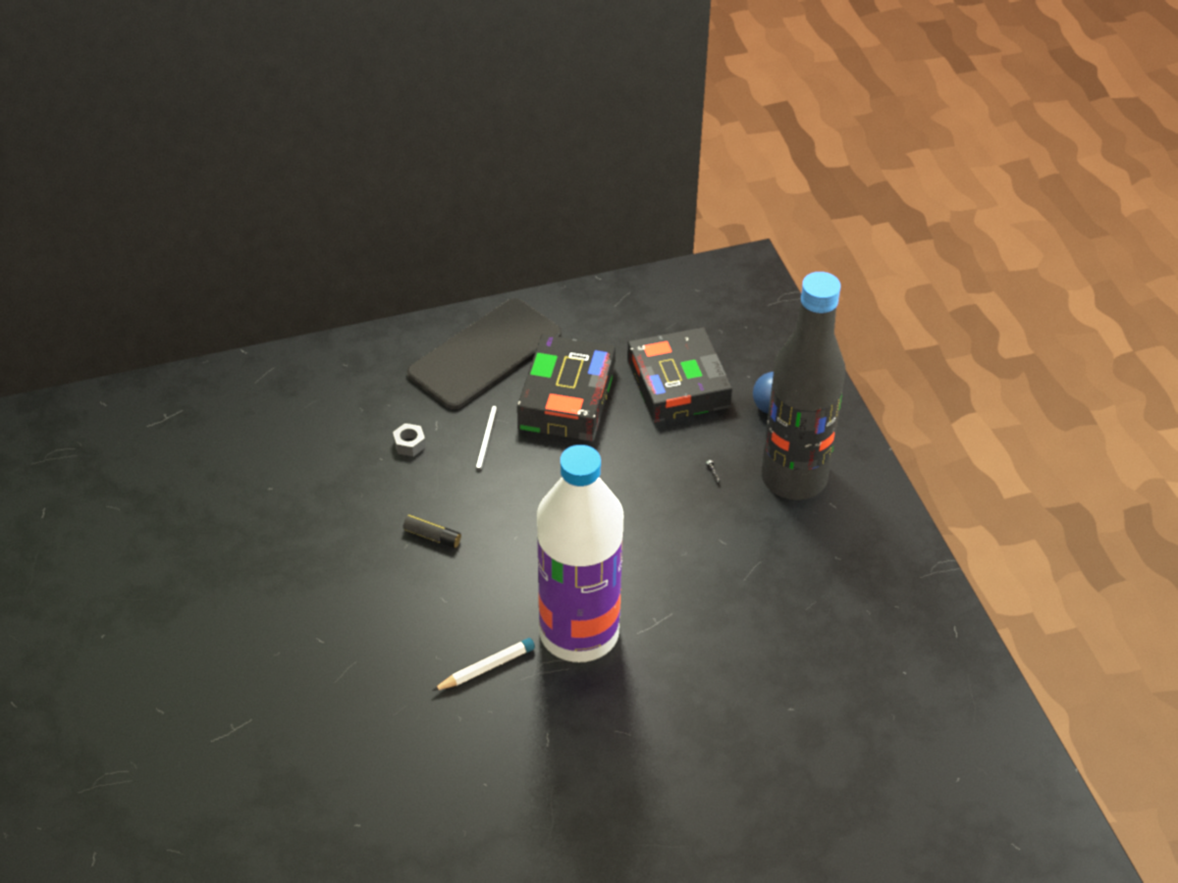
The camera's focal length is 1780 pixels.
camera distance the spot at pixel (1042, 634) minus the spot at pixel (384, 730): 112 cm
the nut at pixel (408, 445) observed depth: 161 cm
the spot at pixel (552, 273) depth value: 208 cm
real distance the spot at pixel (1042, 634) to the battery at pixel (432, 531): 128 cm
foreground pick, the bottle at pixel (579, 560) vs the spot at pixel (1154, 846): The bottle at pixel (579, 560)
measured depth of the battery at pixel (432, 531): 154 cm
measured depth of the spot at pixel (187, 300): 194 cm
